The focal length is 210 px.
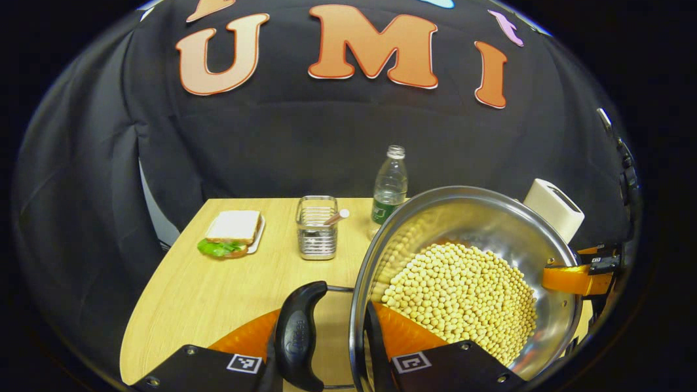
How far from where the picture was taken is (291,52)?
1.236ft

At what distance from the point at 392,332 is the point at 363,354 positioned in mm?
22

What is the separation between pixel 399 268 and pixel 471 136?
531 mm

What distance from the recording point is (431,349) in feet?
0.20

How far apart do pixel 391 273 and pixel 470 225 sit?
123mm

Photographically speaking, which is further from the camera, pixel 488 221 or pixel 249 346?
pixel 488 221

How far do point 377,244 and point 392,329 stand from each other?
66 mm

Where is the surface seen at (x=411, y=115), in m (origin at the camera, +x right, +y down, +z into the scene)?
(0.166, -0.237, 0.491)

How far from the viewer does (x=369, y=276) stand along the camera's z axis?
123mm

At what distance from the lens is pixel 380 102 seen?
47.2 centimetres

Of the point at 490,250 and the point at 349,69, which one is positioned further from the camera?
the point at 349,69

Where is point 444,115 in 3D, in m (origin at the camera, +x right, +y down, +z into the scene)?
(0.264, -0.246, 0.488)

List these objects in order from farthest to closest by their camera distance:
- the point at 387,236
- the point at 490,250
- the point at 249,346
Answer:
the point at 490,250 → the point at 387,236 → the point at 249,346

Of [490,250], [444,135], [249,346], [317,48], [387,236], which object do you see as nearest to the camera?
[249,346]

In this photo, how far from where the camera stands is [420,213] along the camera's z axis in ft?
0.61

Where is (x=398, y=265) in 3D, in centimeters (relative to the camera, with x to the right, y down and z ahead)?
(5.1, 7.7, 19.2)

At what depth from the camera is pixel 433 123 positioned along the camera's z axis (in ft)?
1.65

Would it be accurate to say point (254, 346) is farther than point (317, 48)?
No

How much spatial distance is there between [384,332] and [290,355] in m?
0.05

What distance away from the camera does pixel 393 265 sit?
0.19m

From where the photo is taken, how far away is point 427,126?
0.51m

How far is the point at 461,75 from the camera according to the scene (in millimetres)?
414

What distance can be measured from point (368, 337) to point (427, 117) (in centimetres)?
55.3
